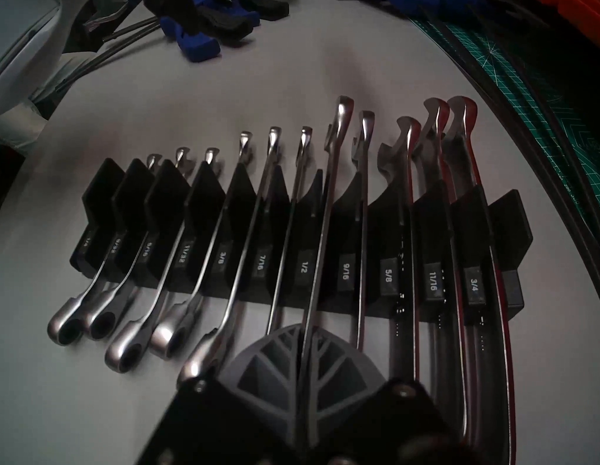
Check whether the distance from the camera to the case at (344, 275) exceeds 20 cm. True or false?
False.
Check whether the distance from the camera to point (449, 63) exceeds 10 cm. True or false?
True.
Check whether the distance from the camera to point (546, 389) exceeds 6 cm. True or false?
True.
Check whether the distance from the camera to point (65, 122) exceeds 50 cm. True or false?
False.
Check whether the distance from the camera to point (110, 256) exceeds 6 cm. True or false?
True.
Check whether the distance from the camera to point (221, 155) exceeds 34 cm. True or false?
False.
